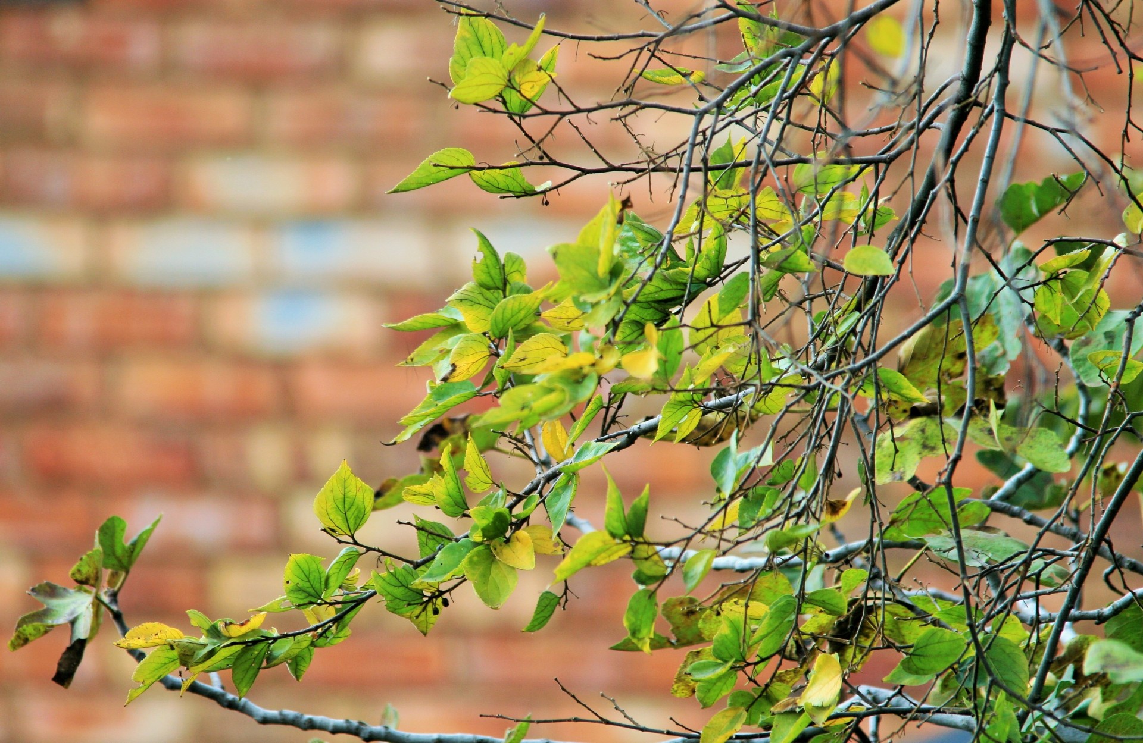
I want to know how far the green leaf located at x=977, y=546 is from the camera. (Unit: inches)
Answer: 41.6
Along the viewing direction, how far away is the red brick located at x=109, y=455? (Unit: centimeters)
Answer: 193.6
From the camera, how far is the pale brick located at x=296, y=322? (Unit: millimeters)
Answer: 1975
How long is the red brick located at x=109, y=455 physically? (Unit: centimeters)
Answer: 22.6
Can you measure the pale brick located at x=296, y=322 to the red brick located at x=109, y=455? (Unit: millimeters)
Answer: 304
